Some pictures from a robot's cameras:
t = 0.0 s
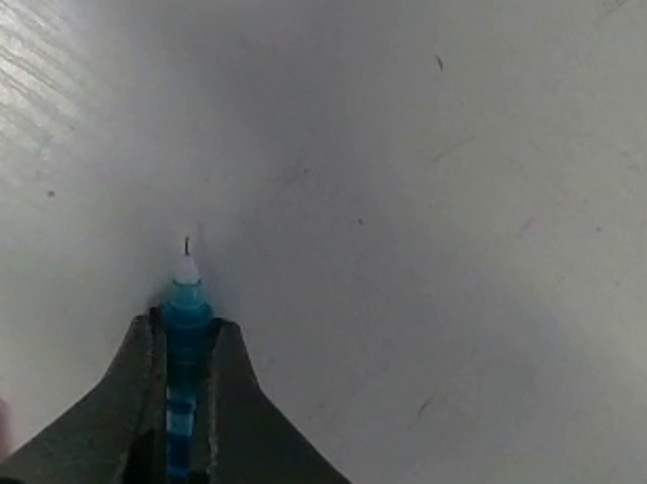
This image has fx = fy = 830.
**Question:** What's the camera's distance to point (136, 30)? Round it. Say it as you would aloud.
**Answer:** Five inches.

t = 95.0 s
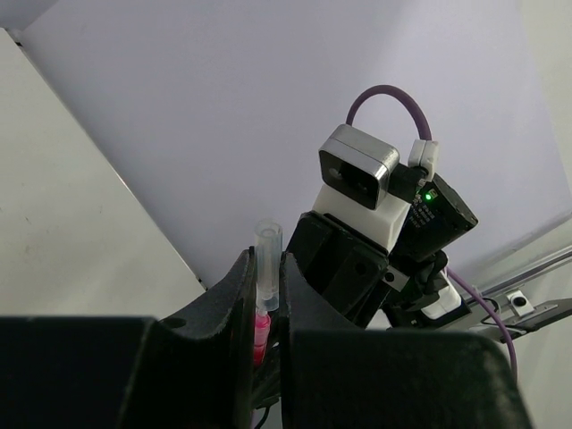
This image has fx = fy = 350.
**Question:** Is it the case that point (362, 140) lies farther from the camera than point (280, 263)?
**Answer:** Yes.

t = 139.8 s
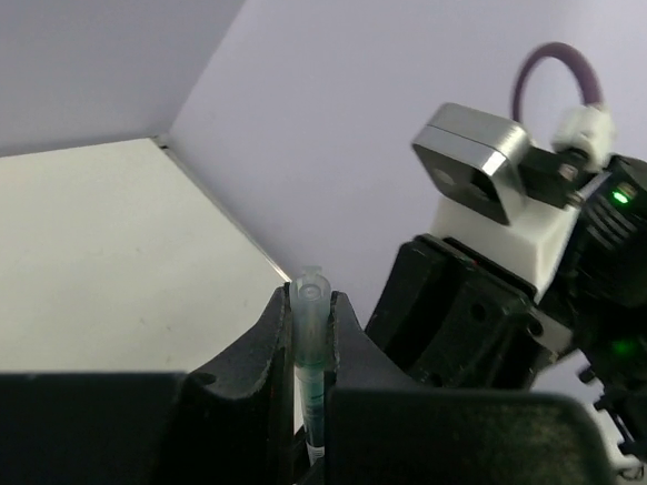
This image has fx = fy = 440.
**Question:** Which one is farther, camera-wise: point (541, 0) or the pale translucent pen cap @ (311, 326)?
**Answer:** Point (541, 0).

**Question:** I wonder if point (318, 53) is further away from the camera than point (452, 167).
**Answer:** Yes.

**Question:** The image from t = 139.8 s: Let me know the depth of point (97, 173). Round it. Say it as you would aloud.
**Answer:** Twenty-seven inches.

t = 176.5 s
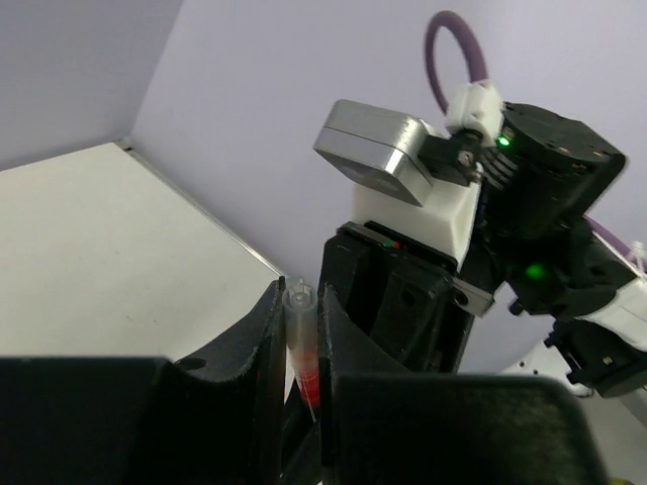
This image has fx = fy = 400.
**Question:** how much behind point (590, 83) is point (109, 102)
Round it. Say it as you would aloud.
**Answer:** Five inches.

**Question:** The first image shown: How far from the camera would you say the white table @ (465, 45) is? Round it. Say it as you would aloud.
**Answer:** Five inches.

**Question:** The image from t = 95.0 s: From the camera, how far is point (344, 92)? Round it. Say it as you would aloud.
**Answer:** Twenty-nine inches.

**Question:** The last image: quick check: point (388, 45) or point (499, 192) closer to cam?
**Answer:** Point (499, 192).

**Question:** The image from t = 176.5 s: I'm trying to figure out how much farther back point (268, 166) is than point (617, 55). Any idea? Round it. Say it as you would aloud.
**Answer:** Nine inches.

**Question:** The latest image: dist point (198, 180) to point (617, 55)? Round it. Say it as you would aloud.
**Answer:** Thirty inches.

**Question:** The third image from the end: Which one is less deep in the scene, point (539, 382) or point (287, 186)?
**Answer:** Point (287, 186).

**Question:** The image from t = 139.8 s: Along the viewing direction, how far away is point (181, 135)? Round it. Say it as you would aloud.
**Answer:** Thirty-five inches.

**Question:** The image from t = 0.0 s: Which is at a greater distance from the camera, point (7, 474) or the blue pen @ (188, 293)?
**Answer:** The blue pen @ (188, 293).

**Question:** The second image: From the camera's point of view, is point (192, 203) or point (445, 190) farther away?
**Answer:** Point (192, 203).

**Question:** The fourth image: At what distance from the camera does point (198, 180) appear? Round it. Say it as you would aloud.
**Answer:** Thirty-three inches.

